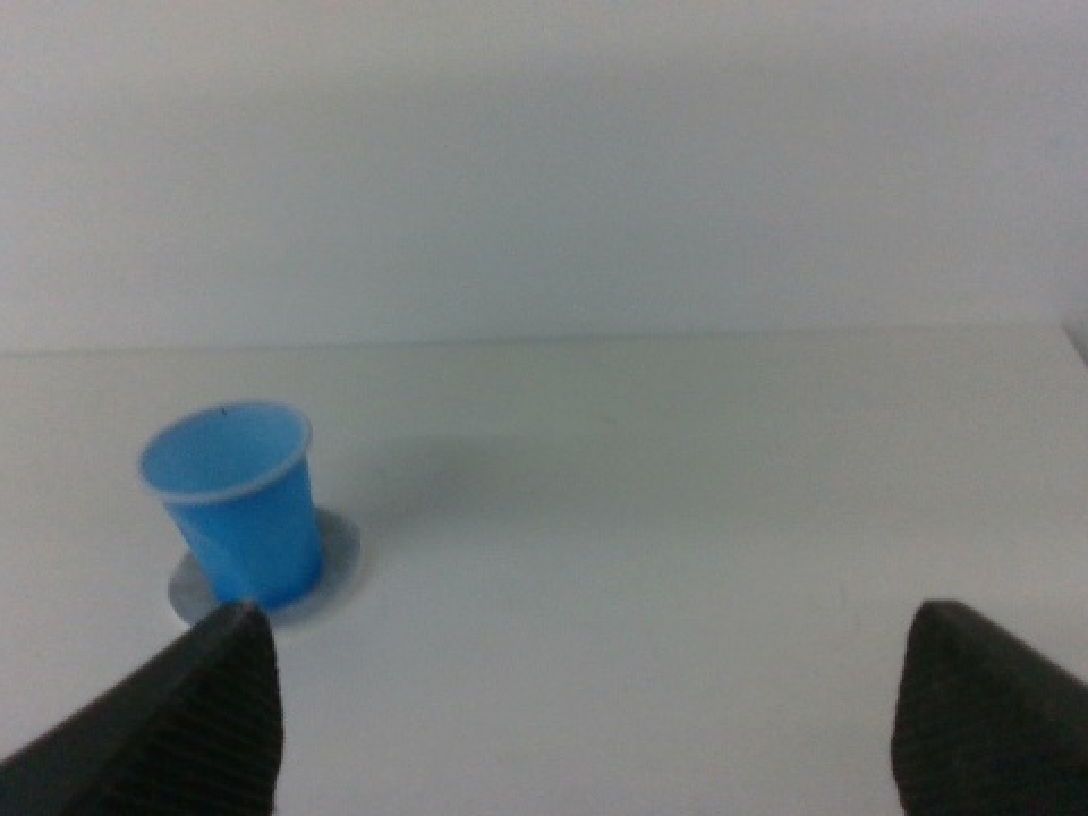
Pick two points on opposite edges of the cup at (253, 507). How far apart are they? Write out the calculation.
Actual span ≈ 5.8 cm
Edges: (169, 516), (313, 501)
Span in pixels = √((313 − 169)² + (516 − 501)²) = 145 px
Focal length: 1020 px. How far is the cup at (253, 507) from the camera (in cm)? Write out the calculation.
Depth = focal length × actual span ÷ span in pixels = 1020 × 5.8 ÷ 145 = 40.8 cm
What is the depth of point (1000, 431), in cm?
52.0
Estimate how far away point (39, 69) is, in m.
0.58
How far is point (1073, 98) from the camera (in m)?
0.53
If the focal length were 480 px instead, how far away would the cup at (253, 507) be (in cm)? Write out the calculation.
Depth = focal length × actual span ÷ span in pixels = 480 × 5.8 ÷ 145 = 19.2 cm
